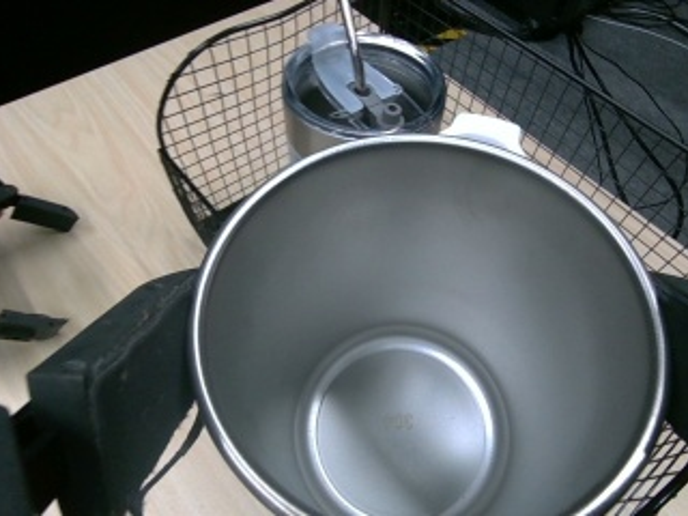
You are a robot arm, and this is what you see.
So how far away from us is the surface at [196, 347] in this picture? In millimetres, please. Estimated at 81 millimetres.
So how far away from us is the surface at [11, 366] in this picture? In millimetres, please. Estimated at 344 millimetres.
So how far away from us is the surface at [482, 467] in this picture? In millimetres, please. Estimated at 102 millimetres.
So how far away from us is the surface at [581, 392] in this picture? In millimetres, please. Estimated at 89 millimetres.
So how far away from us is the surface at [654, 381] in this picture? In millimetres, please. Estimated at 76 millimetres.
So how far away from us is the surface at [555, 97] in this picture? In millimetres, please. Estimated at 1405 millimetres.
